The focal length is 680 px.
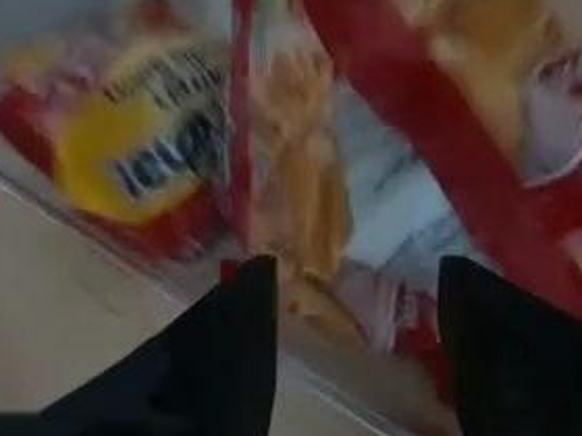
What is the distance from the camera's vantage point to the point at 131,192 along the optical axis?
17.3 centimetres

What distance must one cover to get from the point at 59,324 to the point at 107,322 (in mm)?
18

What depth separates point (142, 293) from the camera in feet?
0.84

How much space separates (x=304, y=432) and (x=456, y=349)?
15.4cm

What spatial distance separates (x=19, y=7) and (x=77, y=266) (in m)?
0.10

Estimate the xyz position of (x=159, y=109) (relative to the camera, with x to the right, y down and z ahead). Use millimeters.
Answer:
(-37, -30, 187)

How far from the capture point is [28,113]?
0.558 feet

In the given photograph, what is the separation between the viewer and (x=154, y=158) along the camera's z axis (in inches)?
7.10

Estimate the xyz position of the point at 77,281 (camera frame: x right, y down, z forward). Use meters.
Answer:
(-0.081, 0.024, 0.260)

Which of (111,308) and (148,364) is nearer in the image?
(148,364)

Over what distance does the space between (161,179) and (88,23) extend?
132 mm

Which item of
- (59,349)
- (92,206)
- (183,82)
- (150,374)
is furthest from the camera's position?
(59,349)

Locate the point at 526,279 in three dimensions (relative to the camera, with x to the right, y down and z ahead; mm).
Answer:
(54, 14, 154)

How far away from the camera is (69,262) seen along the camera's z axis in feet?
0.86

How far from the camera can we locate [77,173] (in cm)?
16.7

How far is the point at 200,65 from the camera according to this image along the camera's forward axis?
201mm

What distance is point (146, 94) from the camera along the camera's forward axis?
18.8 cm

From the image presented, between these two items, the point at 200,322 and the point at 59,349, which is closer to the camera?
the point at 200,322

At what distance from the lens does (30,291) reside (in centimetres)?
26.0

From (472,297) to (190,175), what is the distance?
111 millimetres

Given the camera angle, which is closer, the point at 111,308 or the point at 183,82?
the point at 183,82

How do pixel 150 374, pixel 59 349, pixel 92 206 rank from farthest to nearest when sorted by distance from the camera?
pixel 59 349
pixel 92 206
pixel 150 374
